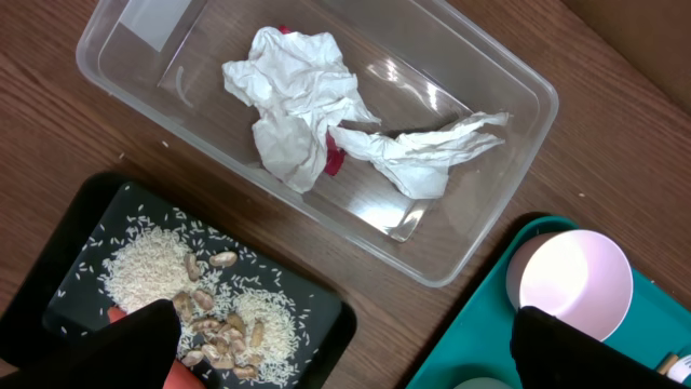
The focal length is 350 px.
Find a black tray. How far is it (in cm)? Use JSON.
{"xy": [51, 320], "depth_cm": 32.9}
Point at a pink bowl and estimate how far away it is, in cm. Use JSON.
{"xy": [569, 277], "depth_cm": 38.1}
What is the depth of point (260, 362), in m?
0.35
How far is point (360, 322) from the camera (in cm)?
36.9
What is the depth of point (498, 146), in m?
0.32
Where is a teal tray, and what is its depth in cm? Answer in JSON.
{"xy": [471, 354], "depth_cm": 38.5}
